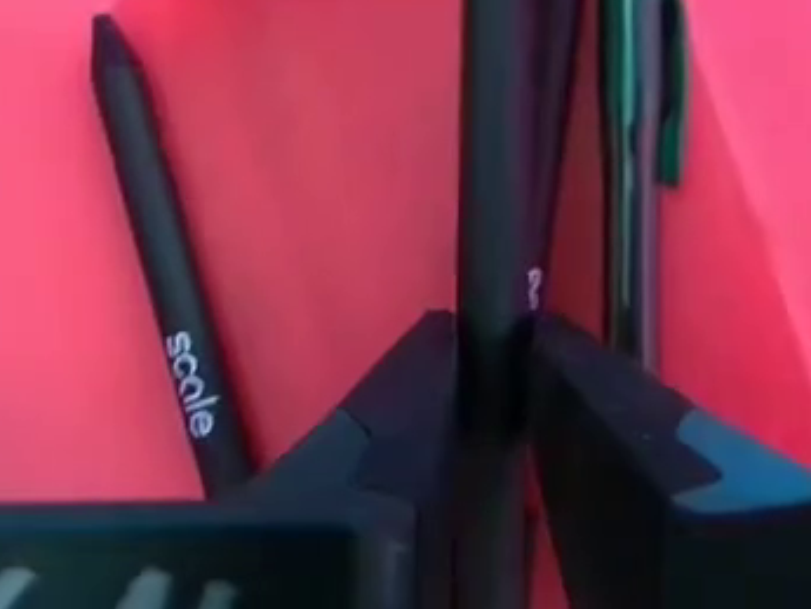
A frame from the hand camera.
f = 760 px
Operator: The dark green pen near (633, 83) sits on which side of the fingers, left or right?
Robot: right
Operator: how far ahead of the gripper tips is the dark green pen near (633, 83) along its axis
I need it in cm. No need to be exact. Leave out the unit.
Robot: 3
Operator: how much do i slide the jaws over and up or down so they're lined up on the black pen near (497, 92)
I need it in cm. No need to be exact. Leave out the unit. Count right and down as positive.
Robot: [0, -3]
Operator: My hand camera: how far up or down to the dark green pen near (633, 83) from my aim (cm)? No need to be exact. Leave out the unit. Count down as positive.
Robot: -3
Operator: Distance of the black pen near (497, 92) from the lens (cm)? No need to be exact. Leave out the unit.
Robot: 10
